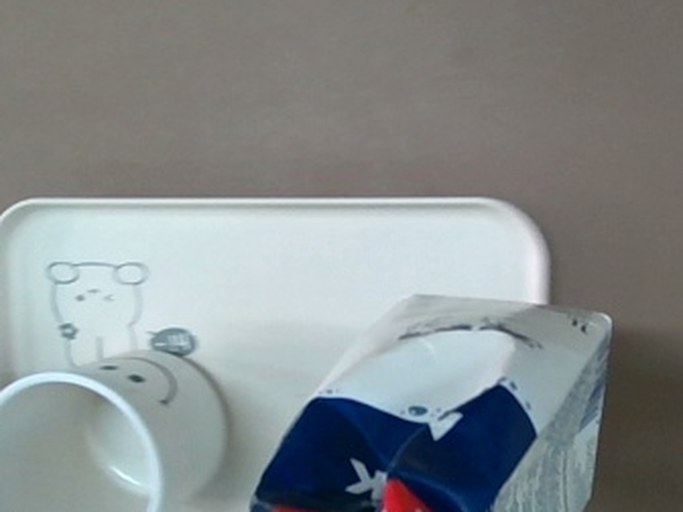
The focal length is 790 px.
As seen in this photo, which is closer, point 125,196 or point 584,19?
point 584,19

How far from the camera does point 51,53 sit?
0.460 metres

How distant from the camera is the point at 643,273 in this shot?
38.0 cm

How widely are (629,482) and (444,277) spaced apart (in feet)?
0.471

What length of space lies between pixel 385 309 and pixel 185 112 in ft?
0.497

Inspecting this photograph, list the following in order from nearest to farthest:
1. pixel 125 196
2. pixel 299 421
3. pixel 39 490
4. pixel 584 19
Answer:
pixel 299 421 → pixel 584 19 → pixel 39 490 → pixel 125 196

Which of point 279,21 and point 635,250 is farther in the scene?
point 279,21

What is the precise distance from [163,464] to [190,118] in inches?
7.30

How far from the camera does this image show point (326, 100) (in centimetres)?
41.9

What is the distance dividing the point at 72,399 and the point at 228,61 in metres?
0.197

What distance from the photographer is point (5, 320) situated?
0.470 metres

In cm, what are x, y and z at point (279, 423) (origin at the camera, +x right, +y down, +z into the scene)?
(-3.3, 9.2, 43.4)

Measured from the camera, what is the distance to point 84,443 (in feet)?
1.479

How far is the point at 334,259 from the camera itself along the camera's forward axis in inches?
16.55

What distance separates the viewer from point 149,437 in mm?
359

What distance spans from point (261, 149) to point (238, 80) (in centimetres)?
3.8

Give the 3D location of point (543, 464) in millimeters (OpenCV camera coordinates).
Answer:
(50, 51, 186)

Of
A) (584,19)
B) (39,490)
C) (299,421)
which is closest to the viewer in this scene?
(299,421)

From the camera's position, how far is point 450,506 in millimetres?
136

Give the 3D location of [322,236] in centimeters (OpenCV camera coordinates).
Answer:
(-0.9, -1.0, 42.2)

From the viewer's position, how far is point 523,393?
7.28 inches

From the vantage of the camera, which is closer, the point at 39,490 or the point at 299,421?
the point at 299,421

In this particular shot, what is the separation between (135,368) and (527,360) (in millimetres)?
250
